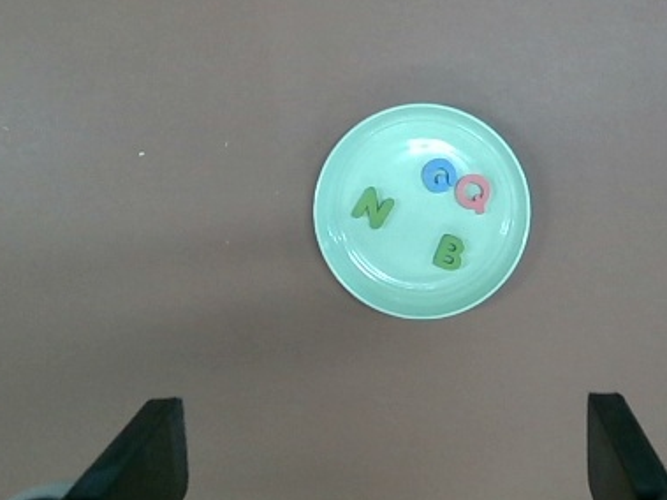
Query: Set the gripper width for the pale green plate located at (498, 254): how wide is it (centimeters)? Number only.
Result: 19.8
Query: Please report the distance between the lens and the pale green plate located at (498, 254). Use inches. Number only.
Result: 25.0
